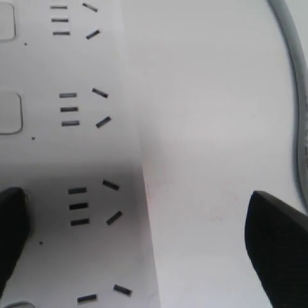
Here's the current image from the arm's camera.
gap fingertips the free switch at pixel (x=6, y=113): 6.6 cm
